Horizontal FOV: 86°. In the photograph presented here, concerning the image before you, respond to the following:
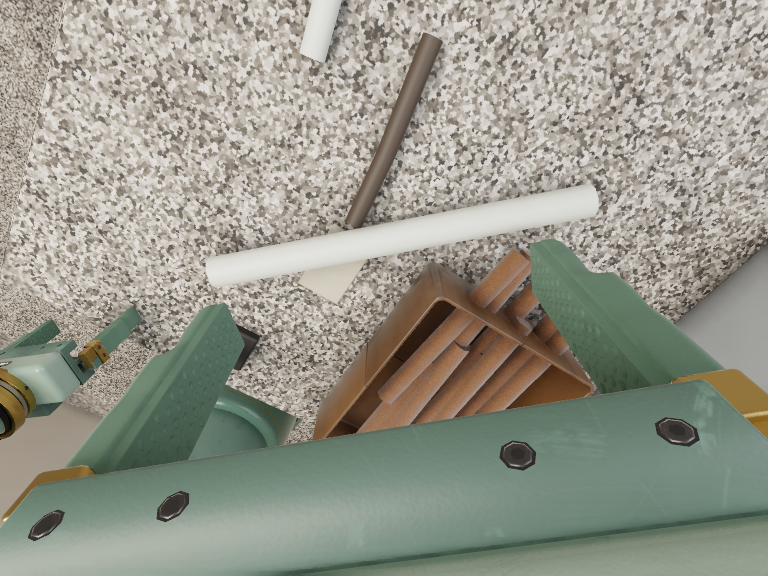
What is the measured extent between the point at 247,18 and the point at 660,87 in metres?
0.398

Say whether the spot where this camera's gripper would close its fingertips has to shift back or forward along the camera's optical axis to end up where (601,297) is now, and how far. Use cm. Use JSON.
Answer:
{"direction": "back", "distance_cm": 4.8}

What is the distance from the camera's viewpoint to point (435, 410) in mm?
519

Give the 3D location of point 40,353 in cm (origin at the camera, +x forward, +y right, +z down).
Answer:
(42.7, -35.5, 6.8)

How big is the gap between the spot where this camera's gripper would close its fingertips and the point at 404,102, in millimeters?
299

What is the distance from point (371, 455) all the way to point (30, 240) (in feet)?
1.940

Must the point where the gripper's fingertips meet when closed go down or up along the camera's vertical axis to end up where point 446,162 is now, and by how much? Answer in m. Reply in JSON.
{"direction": "up", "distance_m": 0.136}

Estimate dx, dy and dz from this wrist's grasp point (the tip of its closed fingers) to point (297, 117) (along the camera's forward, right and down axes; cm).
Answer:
(26.4, -8.5, -17.5)

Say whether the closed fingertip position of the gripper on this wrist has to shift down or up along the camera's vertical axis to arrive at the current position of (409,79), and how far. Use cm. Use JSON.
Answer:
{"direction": "up", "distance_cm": 19.7}

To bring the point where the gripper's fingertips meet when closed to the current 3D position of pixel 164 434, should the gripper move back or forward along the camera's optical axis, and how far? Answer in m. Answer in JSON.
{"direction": "back", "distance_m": 0.046}

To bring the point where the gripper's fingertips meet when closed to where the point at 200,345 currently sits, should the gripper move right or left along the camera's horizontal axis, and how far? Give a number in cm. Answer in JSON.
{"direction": "left", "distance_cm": 5.6}

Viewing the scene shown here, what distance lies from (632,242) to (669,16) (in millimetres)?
221

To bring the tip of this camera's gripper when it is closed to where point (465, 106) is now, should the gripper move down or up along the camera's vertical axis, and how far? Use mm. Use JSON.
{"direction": "up", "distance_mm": 184}

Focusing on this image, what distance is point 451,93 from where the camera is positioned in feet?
1.330

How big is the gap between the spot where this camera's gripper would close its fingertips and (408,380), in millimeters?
359

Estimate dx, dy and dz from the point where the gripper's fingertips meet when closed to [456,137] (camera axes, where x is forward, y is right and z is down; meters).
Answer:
(0.272, 0.077, -0.158)

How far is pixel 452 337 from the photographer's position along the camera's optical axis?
0.466 metres

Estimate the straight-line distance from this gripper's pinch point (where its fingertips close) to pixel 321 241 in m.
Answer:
0.301

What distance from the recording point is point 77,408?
5.361 ft

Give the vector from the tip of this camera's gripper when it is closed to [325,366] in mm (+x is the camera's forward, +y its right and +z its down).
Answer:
(409, -78, 104)
